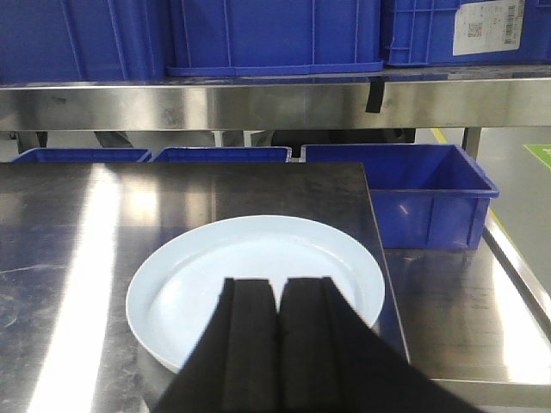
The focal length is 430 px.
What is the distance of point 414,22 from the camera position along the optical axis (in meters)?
0.656

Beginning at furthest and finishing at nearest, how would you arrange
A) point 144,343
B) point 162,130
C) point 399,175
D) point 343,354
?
point 399,175 → point 162,130 → point 144,343 → point 343,354

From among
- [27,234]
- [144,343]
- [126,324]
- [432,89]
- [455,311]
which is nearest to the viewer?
[144,343]

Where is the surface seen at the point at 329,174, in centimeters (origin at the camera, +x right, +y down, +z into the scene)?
(6.6, -2.2, 51.7)

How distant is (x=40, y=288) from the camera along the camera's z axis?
0.347 m

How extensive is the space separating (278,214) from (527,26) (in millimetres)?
509

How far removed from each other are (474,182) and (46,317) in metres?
1.001

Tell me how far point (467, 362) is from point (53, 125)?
785 millimetres

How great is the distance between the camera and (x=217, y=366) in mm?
80

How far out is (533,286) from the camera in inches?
36.08

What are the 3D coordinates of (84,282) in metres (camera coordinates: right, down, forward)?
(-0.156, 0.074, 0.352)

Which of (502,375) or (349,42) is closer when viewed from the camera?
(349,42)

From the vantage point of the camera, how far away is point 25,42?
0.621 metres

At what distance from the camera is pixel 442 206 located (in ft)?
3.355

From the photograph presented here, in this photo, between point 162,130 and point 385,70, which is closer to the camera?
point 162,130

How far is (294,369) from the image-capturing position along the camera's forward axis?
80 mm

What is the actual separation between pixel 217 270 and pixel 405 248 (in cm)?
85.4

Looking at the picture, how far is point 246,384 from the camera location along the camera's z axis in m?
0.076

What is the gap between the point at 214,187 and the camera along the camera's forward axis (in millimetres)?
505

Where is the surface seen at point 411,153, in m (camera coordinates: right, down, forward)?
(0.391, -0.110, 1.224)

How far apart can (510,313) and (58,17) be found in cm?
96.8

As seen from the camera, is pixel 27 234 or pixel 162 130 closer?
pixel 27 234

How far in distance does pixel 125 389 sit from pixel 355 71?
0.554 m
